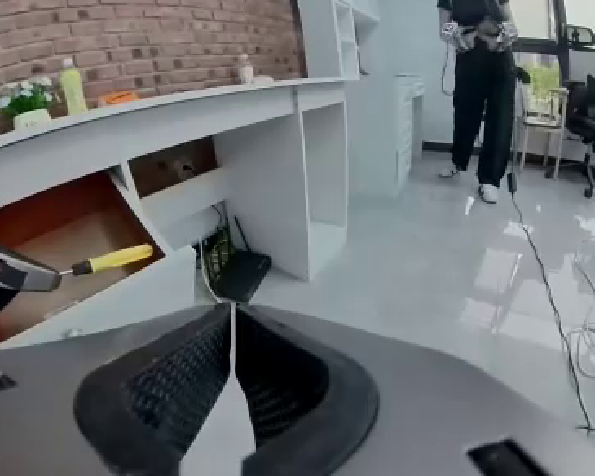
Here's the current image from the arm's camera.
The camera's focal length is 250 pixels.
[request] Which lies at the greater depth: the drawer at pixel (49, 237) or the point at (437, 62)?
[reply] The point at (437, 62).
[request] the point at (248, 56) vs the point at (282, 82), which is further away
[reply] The point at (248, 56).
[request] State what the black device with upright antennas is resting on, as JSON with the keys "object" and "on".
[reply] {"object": "black device with antennas", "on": "floor"}
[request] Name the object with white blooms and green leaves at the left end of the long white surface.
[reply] a potted flower plant
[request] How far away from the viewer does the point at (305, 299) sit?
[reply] About 94.5cm.
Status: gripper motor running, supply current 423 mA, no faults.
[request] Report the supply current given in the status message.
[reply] The supply current is 423 mA.
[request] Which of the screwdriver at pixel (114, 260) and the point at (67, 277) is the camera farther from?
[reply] The point at (67, 277).
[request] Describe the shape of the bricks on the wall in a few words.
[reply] rectangular
